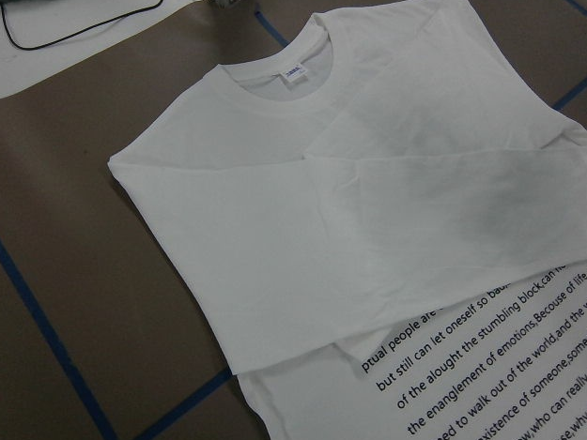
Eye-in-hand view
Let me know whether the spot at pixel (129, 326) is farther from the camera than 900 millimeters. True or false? False.
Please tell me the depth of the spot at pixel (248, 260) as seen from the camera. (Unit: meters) 0.442 meters.
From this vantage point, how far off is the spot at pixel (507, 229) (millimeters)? 477 millimeters.
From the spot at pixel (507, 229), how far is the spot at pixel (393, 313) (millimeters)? 165 millimeters.
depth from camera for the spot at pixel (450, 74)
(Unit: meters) 0.563 meters.
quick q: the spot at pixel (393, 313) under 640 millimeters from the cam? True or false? True.
